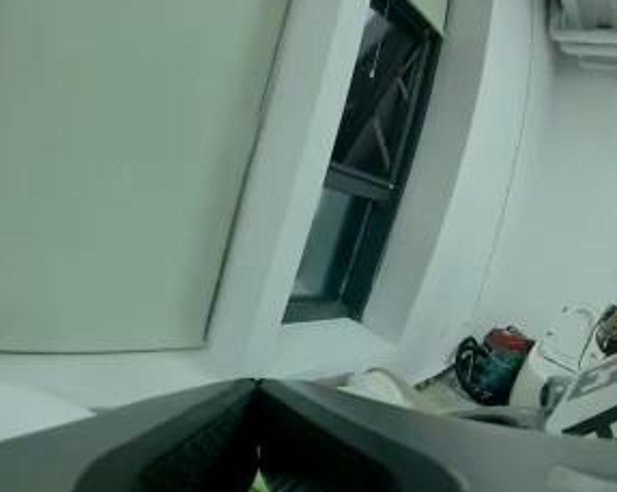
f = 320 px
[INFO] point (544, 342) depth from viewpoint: 195 cm
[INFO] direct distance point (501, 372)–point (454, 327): 59 cm
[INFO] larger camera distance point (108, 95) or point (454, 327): point (454, 327)
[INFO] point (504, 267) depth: 227 cm
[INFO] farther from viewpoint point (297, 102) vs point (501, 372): point (501, 372)
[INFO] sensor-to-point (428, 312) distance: 163 cm
